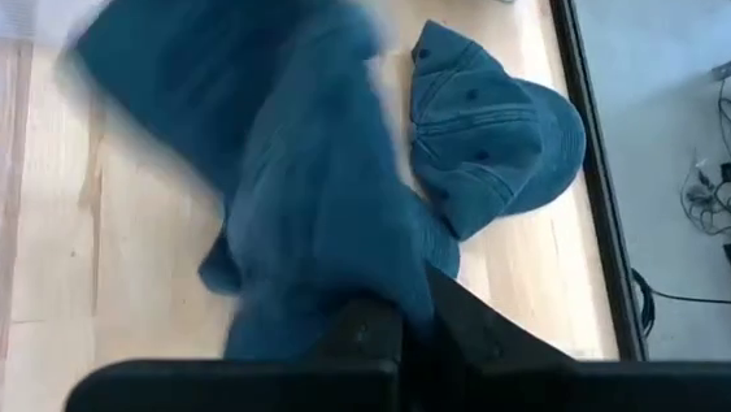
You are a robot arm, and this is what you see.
Operator: Find which of pixel (75,325) and pixel (557,290) lies farther from the camera. Answer in JSON.
Robot: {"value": "pixel (557,290)"}
Operator: Distance of the hat at (478,133) from the lens (inches)? Roughly is fine. Answer in JSON.
Robot: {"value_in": 15}
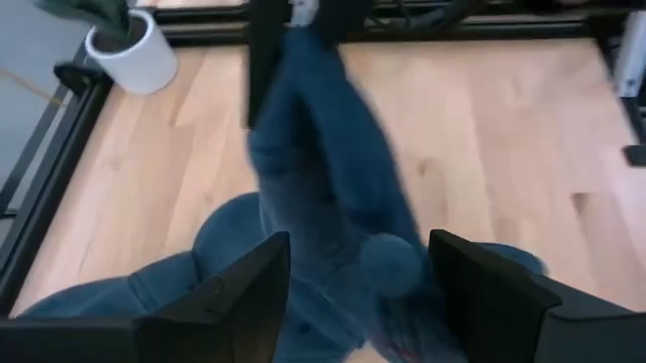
Operator: Find which of the hanging hat at (323,192) and pixel (516,223) lies farther from the camera. Answer in JSON.
Robot: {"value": "pixel (516,223)"}
Operator: Distance of pixel (206,184) from the lens (inches)? Roughly is fine. Answer in JSON.
Robot: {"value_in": 16}
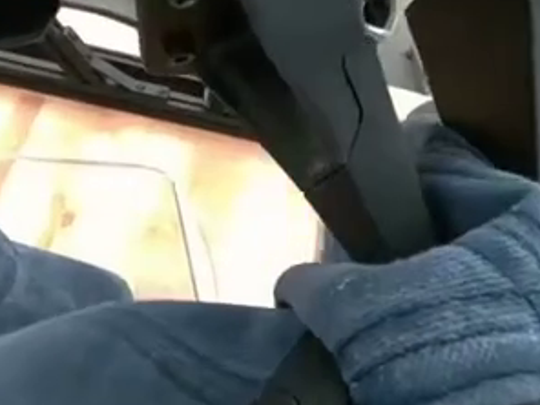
Operator: Find which of pixel (148,92) and pixel (30,269) lies farther from the camera. Answer in JSON.
Robot: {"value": "pixel (148,92)"}
Operator: Distance of pixel (387,387) from the lens (inches)? Roughly is fine. Answer in JSON.
Robot: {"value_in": 3}
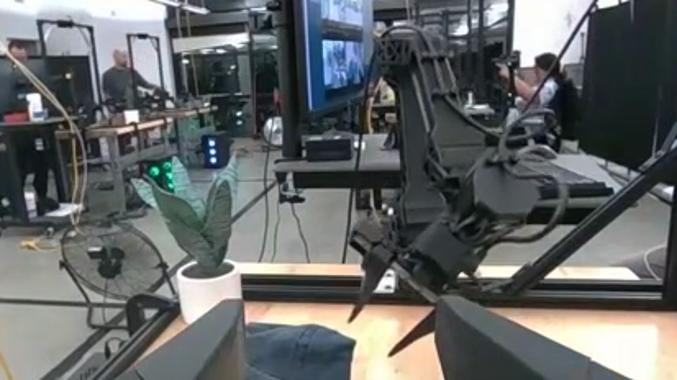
Operator: Find which of the large screen at (331,15) and pixel (536,35) lies farther from the camera. Answer in JSON.
Robot: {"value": "pixel (536,35)"}
Operator: Distance of pixel (587,185) from the lens (inches)? Roughly is fine. Answer in JSON.
Robot: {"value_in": 47}
